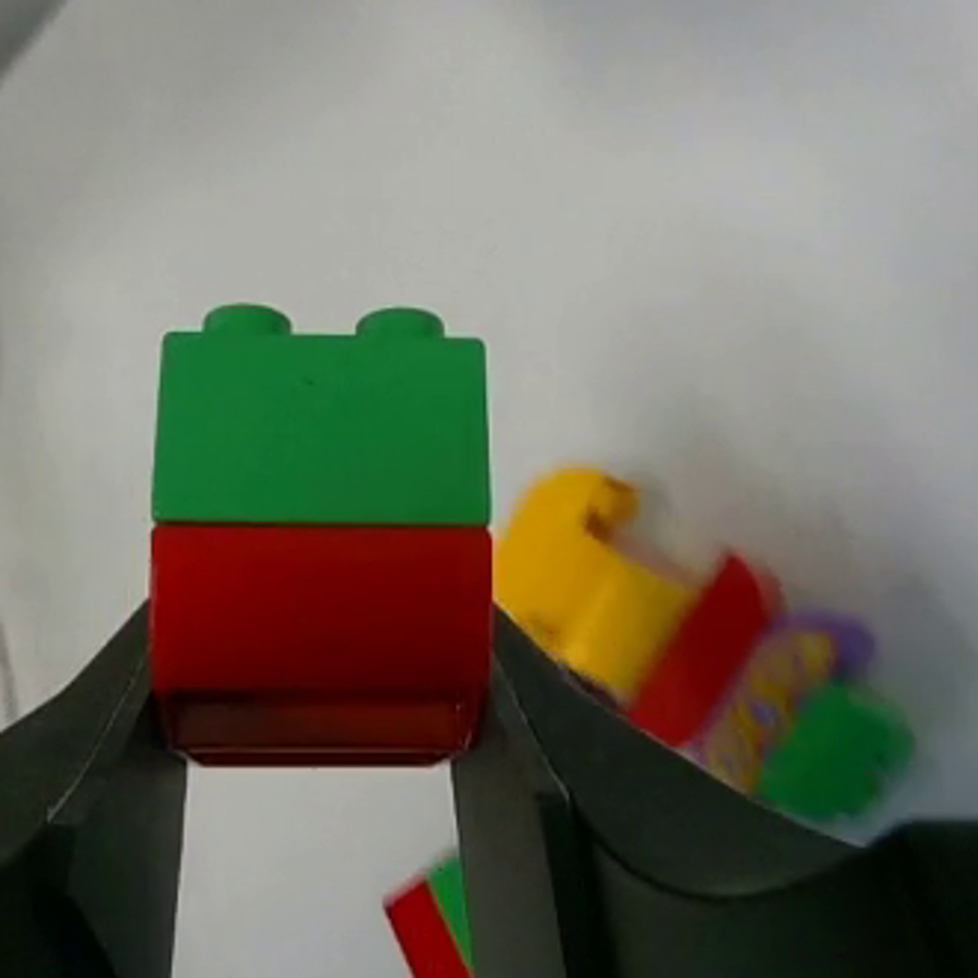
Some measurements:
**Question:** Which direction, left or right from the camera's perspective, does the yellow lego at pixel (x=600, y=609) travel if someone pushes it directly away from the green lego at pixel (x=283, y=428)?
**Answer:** right

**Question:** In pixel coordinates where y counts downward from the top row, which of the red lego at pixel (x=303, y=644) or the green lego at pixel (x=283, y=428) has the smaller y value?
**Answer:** the green lego

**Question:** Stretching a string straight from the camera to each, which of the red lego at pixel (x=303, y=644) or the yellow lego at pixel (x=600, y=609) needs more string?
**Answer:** the yellow lego

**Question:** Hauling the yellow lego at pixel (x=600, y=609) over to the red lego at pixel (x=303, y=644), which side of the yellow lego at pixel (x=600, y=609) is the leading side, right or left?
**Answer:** left

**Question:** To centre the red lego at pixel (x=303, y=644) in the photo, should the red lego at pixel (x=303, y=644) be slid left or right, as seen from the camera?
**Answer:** right

